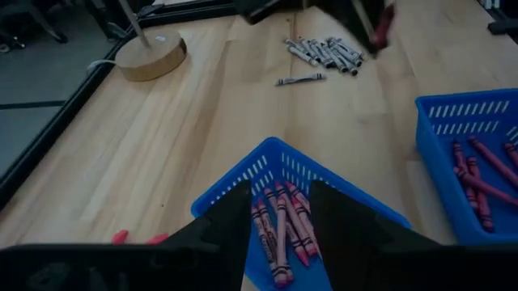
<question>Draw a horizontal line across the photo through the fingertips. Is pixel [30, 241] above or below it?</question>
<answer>In the photo, pixel [30, 241] is below the fingertips.</answer>
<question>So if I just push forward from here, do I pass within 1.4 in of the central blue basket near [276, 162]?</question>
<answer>No</answer>
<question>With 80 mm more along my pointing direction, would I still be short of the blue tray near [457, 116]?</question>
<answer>Yes</answer>
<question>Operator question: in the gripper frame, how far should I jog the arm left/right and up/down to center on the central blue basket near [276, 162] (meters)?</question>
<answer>Shift 0.007 m to the right and 0.059 m down.</answer>
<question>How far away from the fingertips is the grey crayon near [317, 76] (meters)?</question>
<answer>0.344 m away.</answer>
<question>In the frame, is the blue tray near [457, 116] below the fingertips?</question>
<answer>No.</answer>
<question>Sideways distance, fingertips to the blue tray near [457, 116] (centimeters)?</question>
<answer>It's 20.3 cm to the right.</answer>
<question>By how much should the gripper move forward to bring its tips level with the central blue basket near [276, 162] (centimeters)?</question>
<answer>Close to 17.0 cm.</answer>
